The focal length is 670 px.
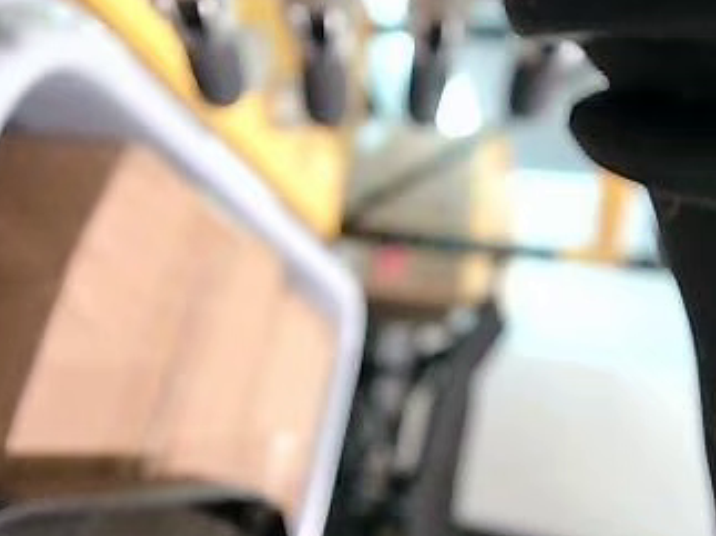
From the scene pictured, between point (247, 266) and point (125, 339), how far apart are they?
84 mm

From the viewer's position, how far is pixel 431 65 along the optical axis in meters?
0.137

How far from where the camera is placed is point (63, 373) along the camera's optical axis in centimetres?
21.3

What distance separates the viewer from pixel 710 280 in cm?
6.9

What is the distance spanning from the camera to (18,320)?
20.4 centimetres

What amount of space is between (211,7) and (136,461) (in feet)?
0.627

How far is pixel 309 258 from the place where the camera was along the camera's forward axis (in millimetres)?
433

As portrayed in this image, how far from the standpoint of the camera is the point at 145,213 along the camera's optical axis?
0.237 m

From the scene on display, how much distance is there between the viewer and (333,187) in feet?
3.217

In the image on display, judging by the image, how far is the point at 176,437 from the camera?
283 millimetres

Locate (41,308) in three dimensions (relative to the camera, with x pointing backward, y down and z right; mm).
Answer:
(-205, 12, -97)

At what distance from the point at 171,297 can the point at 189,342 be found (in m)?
0.026

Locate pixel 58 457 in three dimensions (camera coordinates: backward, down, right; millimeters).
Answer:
(-216, 61, -96)

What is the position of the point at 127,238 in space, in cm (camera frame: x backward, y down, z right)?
(-23.0, -1.1, -7.9)

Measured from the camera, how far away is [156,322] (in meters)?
0.255
